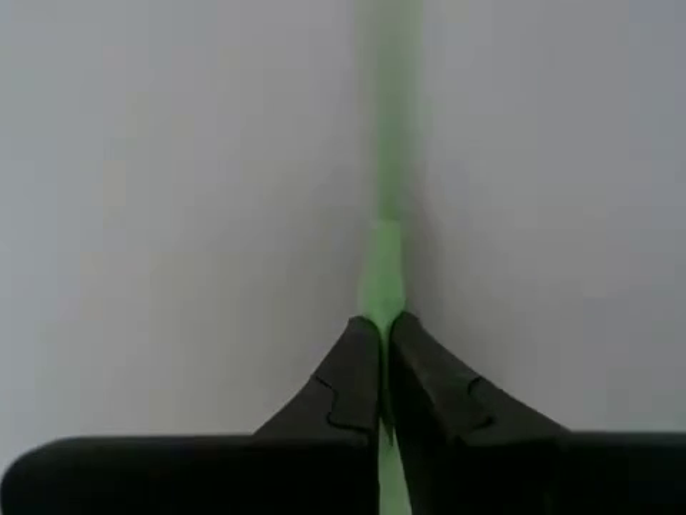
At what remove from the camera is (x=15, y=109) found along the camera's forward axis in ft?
0.412

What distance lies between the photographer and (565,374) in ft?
0.339

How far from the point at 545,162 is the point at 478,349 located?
44 millimetres

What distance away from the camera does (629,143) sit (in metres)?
0.096

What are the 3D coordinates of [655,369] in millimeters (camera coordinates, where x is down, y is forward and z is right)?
(24, 100, 67)

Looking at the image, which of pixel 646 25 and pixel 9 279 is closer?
pixel 646 25

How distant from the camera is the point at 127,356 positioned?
0.415 ft

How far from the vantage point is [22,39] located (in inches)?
4.82

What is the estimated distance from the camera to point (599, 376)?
4.02 inches

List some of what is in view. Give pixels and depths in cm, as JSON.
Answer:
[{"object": "green stem", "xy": [383, 272], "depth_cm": 10.9}]

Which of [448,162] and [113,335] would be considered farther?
[113,335]

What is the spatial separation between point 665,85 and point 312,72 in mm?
74

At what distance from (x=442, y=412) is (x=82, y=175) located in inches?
4.41

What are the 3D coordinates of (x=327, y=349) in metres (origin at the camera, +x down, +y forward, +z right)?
(0.023, 0.114, -0.004)

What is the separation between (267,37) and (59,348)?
0.339 ft

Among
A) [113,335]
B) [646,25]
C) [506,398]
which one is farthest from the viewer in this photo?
[113,335]

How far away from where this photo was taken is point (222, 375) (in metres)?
0.121

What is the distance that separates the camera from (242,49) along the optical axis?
0.111m
